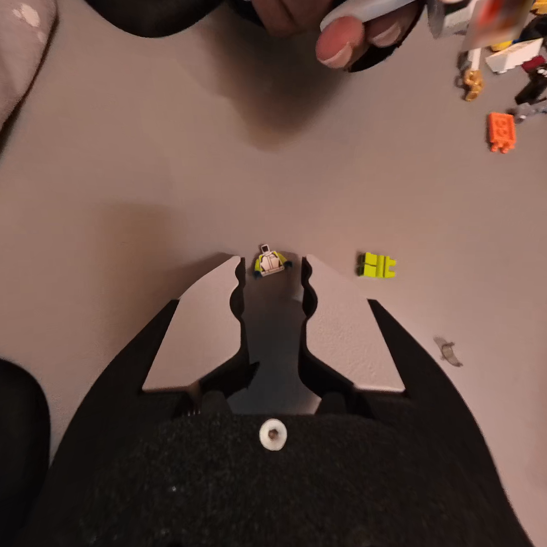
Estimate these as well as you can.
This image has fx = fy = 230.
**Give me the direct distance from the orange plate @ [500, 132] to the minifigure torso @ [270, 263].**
~19.7 cm

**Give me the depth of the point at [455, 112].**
~17.6 cm

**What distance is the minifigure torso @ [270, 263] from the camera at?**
~15.0 cm

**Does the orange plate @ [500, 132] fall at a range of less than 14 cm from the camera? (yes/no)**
No

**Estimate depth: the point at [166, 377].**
~6.5 cm

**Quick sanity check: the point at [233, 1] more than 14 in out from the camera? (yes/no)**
No

